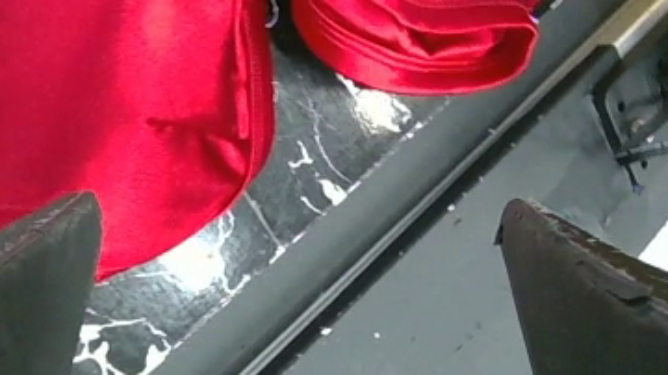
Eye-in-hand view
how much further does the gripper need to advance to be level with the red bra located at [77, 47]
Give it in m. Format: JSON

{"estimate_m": 0.088}

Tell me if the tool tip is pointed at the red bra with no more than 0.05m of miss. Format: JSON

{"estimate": false}

